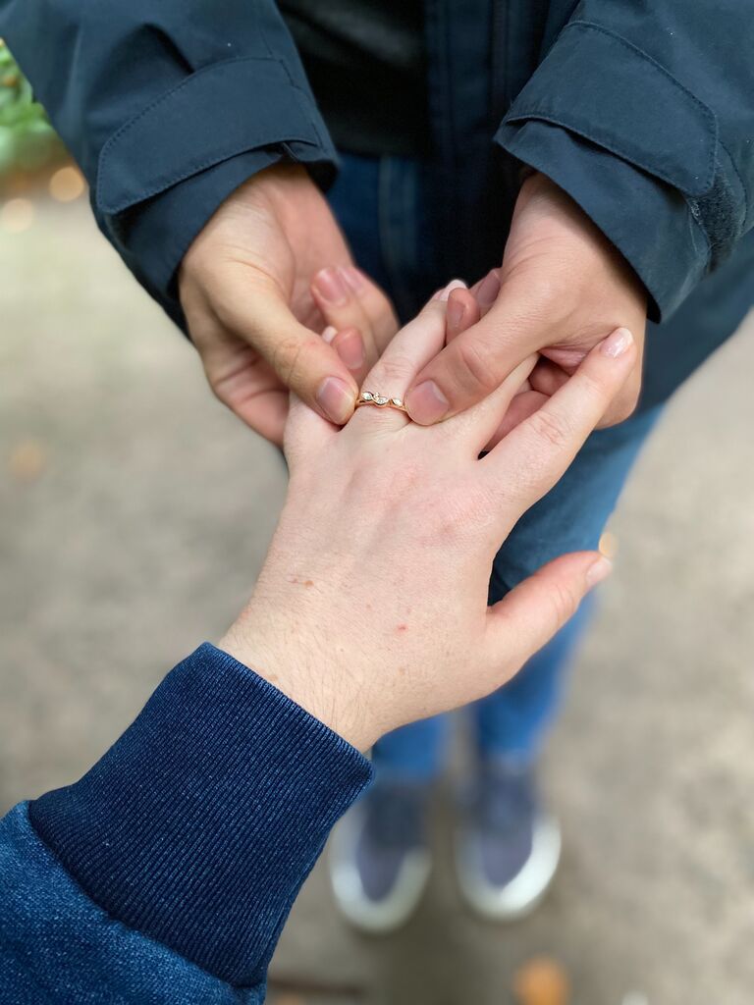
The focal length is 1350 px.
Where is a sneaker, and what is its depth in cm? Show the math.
Pixel: (506, 844)
Endpoints: (504, 921), (508, 762)
Apparent size = √((508 - 504)² + (921 - 762)²) = 159 px
Actual size ≈ 21.0 cm
Depth = focal length × actual size / apparent size = 1350 × 21.0 / 159 = 178.3 cm
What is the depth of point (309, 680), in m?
1.047
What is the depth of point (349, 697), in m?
1.055
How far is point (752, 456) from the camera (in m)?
2.187
